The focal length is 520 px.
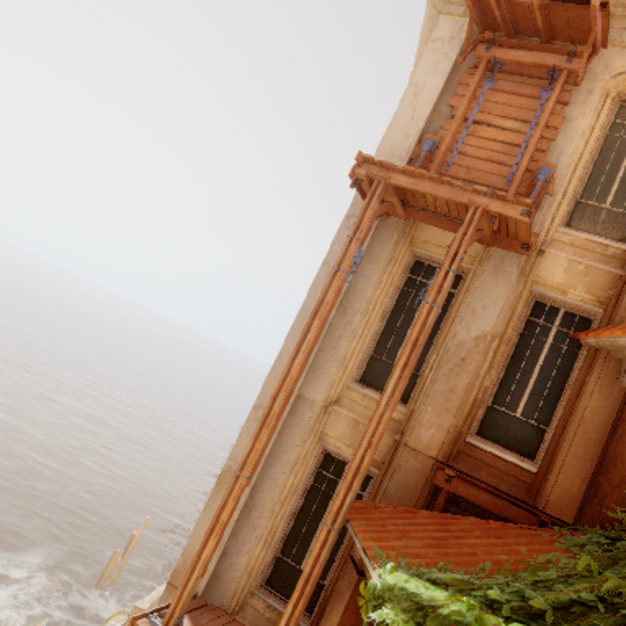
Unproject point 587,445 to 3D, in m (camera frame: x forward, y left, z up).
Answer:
(7.30, -4.06, -1.95)

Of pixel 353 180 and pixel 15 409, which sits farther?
pixel 15 409

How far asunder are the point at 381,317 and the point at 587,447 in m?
3.93

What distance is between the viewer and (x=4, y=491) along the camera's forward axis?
46246 millimetres

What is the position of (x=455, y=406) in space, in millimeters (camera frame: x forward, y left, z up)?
(8168, -2311, -1508)

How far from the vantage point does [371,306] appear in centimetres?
929

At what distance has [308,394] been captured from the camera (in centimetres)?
916

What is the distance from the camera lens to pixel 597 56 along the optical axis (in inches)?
353

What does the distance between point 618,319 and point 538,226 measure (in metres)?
1.98

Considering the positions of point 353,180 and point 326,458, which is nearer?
point 353,180

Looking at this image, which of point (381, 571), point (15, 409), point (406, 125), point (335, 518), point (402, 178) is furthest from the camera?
point (15, 409)

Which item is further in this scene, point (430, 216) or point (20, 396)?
point (20, 396)

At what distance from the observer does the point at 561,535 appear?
20.9ft

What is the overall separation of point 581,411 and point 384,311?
3.62 meters

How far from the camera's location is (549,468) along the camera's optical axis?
24.6 ft

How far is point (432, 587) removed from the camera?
182 inches

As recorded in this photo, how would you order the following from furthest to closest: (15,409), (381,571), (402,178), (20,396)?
(20,396) → (15,409) → (402,178) → (381,571)

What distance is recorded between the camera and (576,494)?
7.17 meters

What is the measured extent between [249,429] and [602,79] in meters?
8.60

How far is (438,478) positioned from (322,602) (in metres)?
2.77

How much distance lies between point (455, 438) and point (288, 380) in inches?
112

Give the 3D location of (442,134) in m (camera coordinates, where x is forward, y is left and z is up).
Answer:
(9.57, -2.41, 3.24)

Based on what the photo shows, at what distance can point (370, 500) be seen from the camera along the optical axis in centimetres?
837
